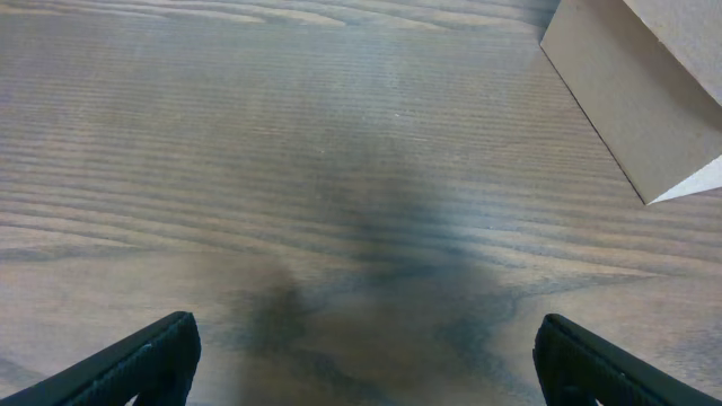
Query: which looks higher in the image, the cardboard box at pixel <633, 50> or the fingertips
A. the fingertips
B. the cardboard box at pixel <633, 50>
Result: B
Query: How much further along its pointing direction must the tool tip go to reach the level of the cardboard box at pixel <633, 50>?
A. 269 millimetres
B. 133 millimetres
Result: B
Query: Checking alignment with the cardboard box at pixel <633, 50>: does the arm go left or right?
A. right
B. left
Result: A
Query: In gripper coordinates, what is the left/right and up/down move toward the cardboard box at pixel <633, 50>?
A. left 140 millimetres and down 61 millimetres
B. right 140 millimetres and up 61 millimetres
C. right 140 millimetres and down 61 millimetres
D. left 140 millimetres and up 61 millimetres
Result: B
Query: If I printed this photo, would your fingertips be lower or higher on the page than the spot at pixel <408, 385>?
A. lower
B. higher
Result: B
